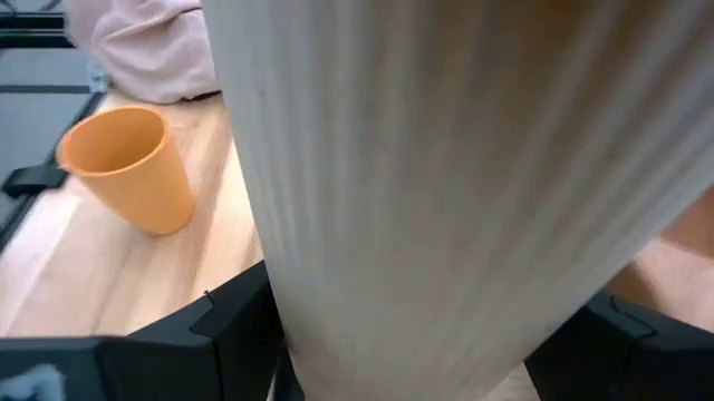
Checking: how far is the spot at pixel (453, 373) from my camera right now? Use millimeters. 78
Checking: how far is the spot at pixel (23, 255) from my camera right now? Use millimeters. 328
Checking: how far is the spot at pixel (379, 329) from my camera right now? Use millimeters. 70
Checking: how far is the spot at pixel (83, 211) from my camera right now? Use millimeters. 360
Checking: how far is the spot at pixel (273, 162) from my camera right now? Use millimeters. 58
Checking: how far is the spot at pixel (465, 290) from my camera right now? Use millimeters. 61
